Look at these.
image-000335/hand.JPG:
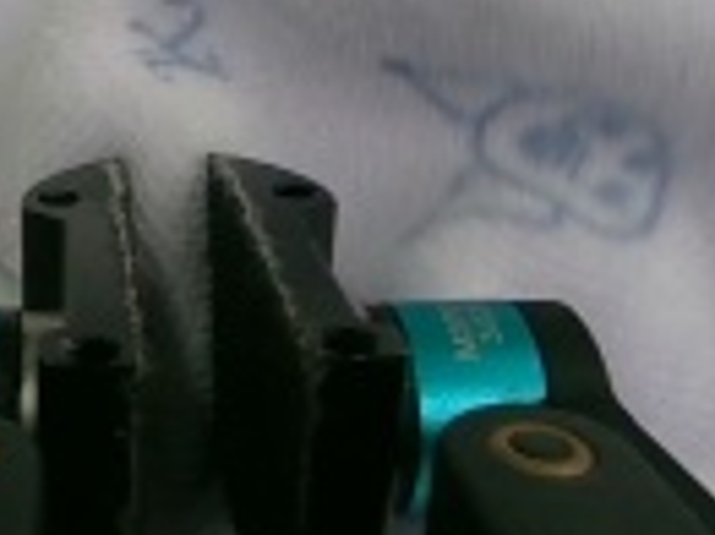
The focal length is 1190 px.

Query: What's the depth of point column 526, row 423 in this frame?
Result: 7.6 centimeters
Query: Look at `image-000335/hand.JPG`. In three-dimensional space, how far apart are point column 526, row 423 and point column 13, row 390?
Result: 3.2 centimeters
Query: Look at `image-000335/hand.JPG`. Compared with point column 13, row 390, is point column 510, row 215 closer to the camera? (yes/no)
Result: no
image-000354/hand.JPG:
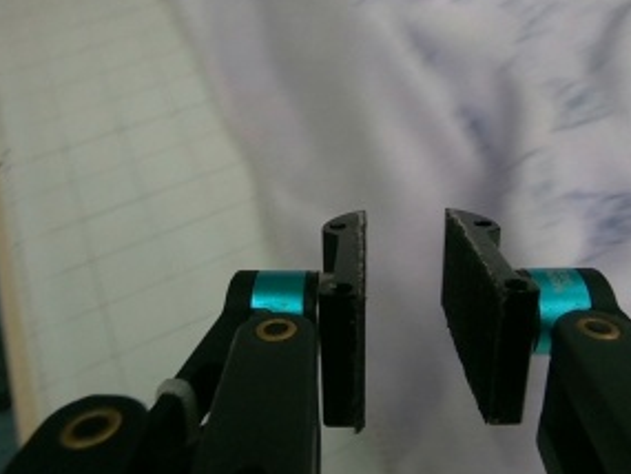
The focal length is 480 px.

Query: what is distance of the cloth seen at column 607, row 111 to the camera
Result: 20.4 centimeters
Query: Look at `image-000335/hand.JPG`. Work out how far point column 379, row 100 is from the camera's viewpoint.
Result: 12.3 centimeters
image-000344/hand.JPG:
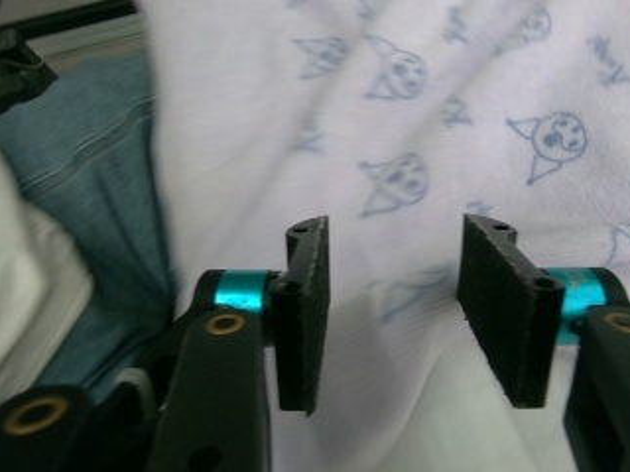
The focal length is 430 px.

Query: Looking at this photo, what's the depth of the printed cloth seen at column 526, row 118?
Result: 17.3 centimeters
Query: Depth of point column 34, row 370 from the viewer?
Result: 25.2 centimeters
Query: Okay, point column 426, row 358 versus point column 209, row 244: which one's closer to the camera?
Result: point column 426, row 358
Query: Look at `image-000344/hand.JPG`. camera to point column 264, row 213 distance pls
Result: 16.4 centimeters
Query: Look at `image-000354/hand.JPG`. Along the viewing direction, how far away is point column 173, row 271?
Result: 17.7 centimeters
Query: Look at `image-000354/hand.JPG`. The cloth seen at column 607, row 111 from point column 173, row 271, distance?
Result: 19.5 centimeters
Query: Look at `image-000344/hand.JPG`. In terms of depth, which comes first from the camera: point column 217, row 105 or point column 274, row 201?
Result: point column 274, row 201
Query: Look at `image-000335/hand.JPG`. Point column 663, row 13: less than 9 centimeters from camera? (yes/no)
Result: no
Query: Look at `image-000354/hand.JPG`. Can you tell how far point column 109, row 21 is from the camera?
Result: 24.9 centimeters
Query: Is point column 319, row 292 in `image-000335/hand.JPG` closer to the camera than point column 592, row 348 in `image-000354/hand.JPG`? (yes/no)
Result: no
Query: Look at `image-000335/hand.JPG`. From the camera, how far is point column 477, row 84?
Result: 12.4 centimeters
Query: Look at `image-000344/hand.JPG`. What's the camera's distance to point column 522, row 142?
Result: 17.1 centimeters
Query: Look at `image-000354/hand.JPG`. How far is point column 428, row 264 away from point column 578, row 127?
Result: 9.7 centimeters
